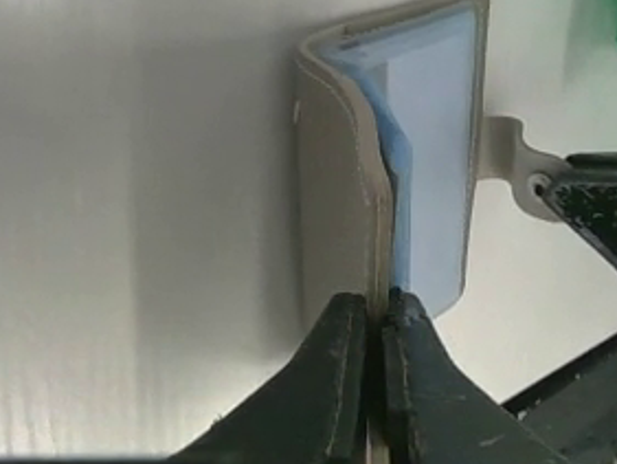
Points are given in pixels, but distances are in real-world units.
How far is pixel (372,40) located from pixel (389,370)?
roughly 0.119 metres

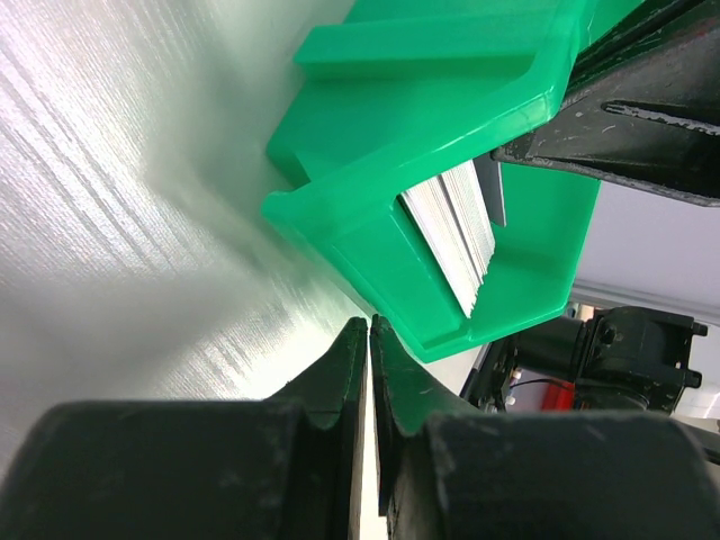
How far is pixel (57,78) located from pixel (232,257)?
roughly 0.059 metres

